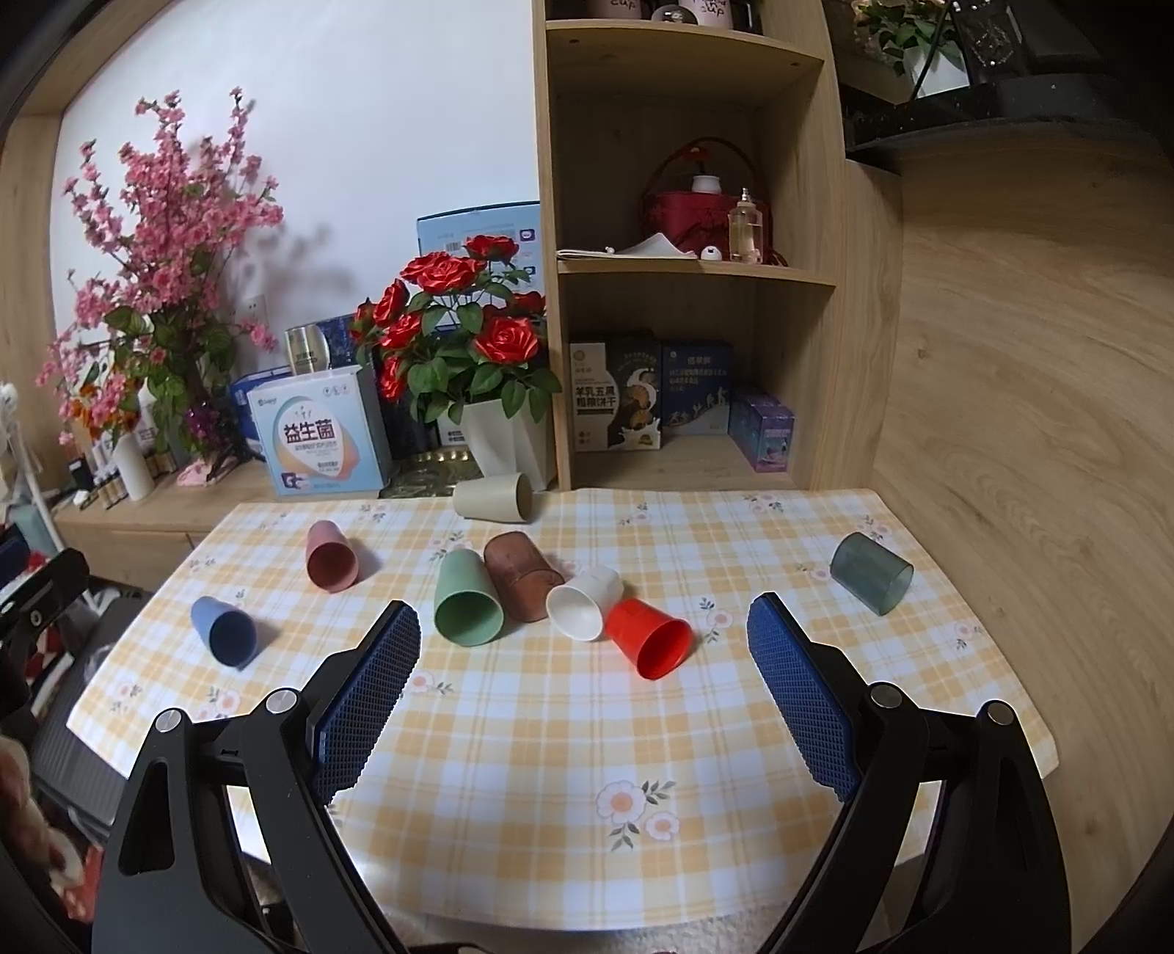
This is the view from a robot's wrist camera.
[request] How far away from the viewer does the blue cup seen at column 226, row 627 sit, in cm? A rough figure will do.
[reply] Roughly 39 centimeters.
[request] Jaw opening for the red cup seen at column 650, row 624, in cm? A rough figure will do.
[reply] Just about 5 centimeters.
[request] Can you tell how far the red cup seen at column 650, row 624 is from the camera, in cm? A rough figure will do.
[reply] About 38 centimeters.
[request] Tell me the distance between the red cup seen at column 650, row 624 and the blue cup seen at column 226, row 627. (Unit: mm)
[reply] roughly 472 millimeters
